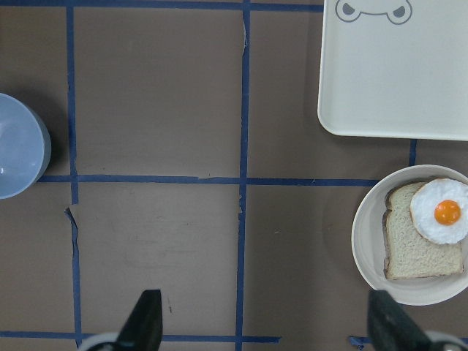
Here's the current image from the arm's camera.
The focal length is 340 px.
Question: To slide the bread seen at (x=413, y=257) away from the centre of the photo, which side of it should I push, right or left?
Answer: left

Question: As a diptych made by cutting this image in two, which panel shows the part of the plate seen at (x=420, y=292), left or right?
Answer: right

